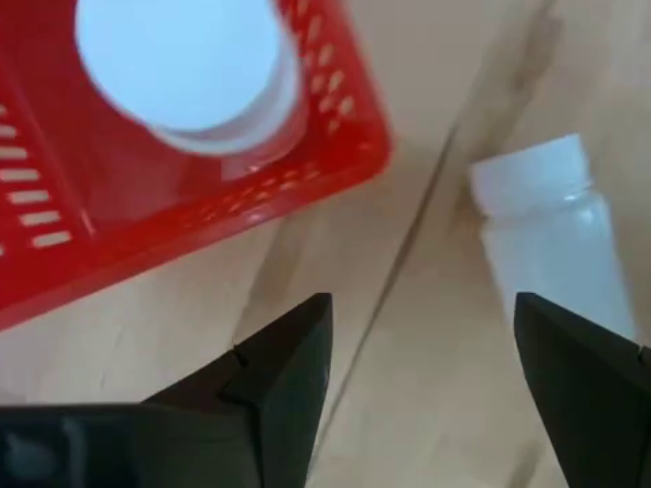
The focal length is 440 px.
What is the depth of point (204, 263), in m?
0.15
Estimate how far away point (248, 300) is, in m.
0.16
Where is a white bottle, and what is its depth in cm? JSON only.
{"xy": [547, 232], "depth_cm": 13.0}
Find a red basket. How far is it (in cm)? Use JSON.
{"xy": [91, 204], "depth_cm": 14.7}
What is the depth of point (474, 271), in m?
0.17
